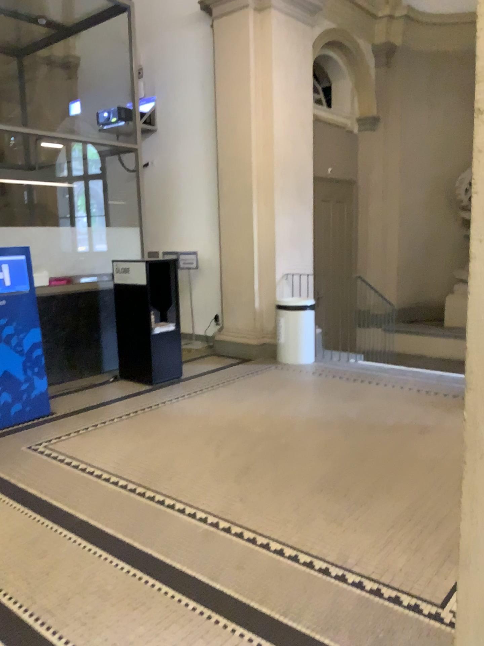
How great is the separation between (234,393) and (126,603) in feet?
9.44

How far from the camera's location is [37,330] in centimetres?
477

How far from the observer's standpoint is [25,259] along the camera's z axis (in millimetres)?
4457

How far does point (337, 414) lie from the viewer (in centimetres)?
438

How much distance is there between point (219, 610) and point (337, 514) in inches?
36.1

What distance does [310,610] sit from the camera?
208cm

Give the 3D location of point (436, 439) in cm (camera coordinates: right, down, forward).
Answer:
(136, 83, 380)

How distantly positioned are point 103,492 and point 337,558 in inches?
55.8

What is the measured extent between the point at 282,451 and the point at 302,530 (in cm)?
99

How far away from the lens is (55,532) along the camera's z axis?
106 inches

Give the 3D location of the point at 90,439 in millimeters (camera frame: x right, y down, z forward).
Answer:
(-1111, 860, 3941)

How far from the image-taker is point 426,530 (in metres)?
2.62

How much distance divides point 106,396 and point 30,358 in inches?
33.6

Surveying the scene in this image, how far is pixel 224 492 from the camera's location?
3092 mm

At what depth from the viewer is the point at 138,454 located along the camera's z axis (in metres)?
3.65

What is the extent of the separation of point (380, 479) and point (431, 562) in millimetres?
836

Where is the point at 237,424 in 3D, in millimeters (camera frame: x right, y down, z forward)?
(-47, 797, 4191)

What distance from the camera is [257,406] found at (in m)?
4.60
